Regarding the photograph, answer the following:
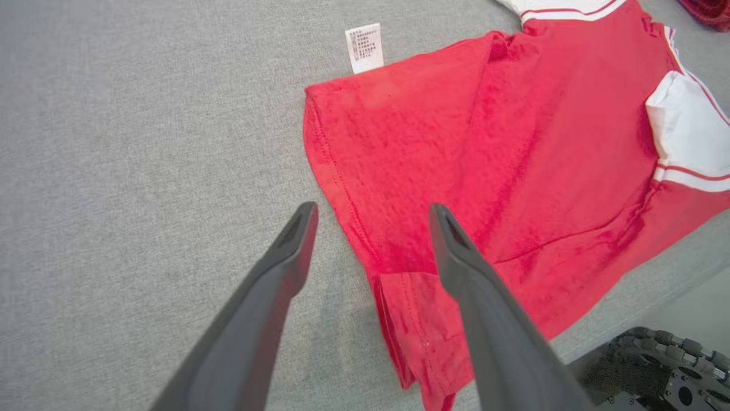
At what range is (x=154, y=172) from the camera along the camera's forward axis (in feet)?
0.645

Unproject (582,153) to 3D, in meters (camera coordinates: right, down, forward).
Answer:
(0.180, -0.035, 0.229)

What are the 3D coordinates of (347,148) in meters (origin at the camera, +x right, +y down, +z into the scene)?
(-0.014, -0.034, 0.205)

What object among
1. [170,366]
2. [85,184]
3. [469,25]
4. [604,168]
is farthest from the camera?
[469,25]

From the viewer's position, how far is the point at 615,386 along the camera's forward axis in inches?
16.65

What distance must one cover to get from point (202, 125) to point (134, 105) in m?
0.061

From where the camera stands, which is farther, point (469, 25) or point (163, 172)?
point (469, 25)

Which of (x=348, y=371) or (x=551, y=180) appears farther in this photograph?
(x=551, y=180)

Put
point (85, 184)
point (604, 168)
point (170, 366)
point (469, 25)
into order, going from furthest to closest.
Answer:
point (469, 25) → point (604, 168) → point (85, 184) → point (170, 366)

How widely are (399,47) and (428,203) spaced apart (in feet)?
0.495

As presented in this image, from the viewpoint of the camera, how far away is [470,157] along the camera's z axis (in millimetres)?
216

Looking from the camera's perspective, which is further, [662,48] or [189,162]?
[662,48]

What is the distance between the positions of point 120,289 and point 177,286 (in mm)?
36

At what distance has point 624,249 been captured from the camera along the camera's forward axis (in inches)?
7.86

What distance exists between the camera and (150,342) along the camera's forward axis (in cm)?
16.5

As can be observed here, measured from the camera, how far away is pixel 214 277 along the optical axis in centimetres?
17.9

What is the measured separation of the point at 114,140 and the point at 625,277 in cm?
41.5

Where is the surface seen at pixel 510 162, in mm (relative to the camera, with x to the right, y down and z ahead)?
(115, -26, 221)

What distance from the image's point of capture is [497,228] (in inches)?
7.93

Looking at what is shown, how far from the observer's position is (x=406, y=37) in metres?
0.259

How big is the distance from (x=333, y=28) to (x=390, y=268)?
0.721 ft

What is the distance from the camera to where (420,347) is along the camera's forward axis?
6.20 inches

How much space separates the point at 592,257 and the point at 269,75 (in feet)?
0.944
